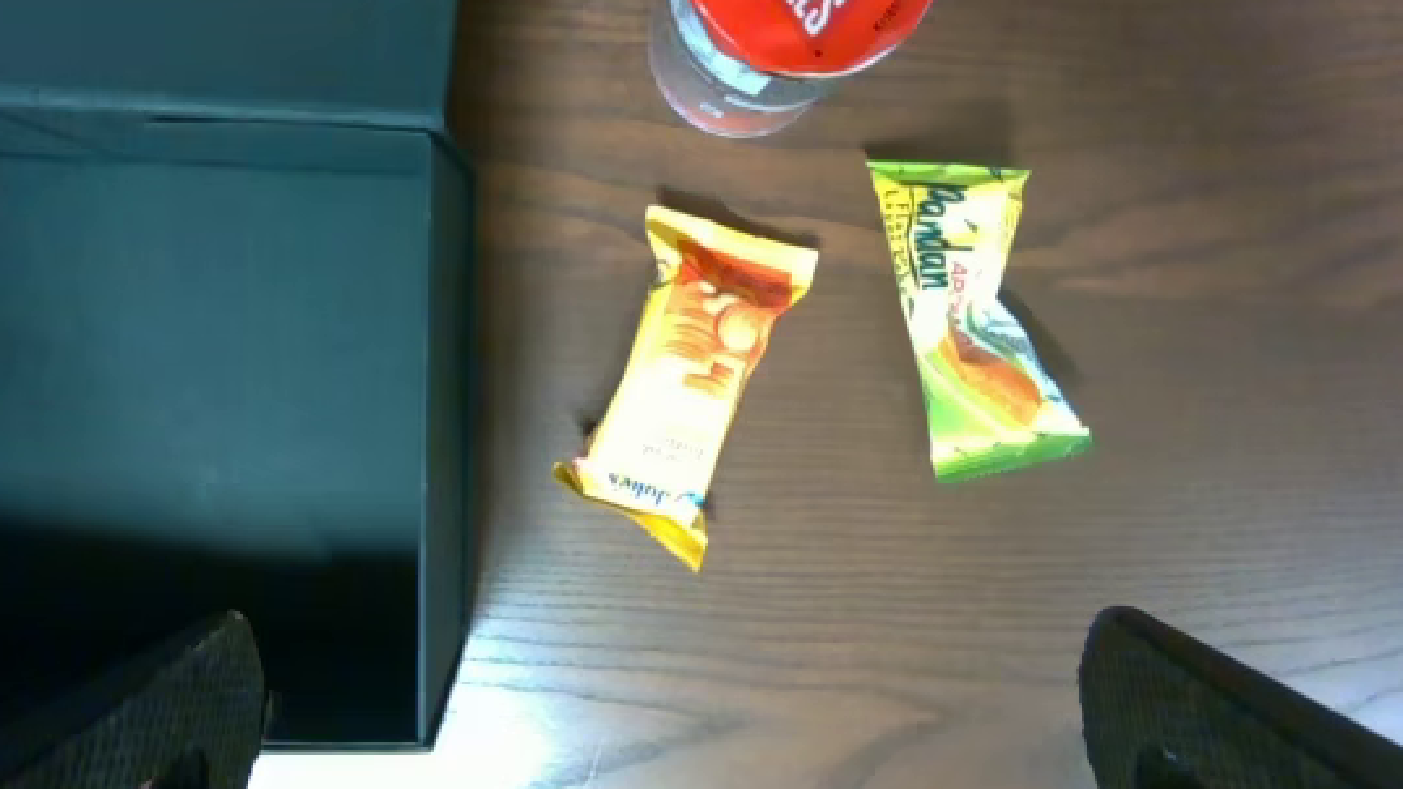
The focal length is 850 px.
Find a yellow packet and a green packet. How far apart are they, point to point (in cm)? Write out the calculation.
Yellow packet: at (732, 278), depth: about 30.4 cm
Green packet: at (1007, 424), depth: about 30.8 cm
Gap in the image plane: about 11.3 cm
Depth gap = 30.8 - 30.4 = 0.4 cm
Straight-line distance = sqrt(gap in the image plane^2 + depth gap^2) = sqrt(11.3^2 + 0.4^2) = 11.3 cm
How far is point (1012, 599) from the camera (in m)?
0.345
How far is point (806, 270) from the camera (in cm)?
31.5
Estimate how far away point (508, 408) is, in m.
0.320
